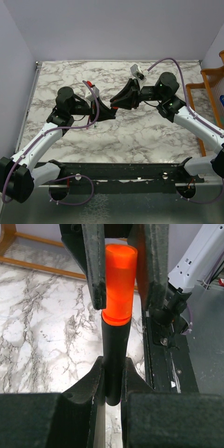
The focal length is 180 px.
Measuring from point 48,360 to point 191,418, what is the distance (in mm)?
435

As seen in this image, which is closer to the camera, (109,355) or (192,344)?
(109,355)

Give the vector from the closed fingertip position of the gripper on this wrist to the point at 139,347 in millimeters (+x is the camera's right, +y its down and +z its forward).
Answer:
(75, 11, 361)

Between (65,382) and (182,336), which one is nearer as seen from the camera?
(65,382)

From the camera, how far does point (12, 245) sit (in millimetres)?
671

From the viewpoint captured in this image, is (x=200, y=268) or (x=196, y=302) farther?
(x=196, y=302)

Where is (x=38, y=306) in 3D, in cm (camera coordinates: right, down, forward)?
(-20.5, -8.2, 52.7)

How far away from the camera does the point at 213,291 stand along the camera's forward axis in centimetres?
78.0

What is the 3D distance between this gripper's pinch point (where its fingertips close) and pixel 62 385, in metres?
0.290

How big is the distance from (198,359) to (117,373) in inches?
19.11

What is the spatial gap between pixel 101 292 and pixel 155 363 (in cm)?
44.2

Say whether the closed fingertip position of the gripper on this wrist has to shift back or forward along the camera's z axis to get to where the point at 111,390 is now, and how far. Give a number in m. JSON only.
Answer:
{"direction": "back", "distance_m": 0.025}

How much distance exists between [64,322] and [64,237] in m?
0.403

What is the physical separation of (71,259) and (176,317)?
1.443 feet

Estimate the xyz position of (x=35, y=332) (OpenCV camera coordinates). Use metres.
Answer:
(-0.192, -0.009, 0.472)

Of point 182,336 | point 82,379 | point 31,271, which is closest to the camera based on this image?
point 82,379

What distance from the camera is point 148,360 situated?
1.604 ft

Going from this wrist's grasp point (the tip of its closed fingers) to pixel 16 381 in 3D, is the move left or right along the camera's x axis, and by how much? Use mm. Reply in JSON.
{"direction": "left", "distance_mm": 201}

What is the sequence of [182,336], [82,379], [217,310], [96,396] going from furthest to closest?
[217,310] > [182,336] > [82,379] > [96,396]

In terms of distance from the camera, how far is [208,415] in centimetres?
3.0

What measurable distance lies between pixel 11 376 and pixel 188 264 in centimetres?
46.5

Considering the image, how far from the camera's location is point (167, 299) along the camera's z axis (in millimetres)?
479

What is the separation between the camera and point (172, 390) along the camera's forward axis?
44.5cm

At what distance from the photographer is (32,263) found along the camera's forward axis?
1.975 feet

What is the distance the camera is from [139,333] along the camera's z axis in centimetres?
54.1

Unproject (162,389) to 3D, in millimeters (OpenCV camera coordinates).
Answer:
(124, 132, 441)

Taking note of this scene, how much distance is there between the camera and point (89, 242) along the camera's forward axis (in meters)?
0.066
